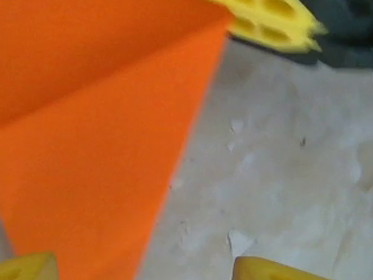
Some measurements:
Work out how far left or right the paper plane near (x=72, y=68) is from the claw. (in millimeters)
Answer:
Just about 25 millimeters left.
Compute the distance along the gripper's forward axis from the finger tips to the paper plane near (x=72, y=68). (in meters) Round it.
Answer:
0.07 meters forward.
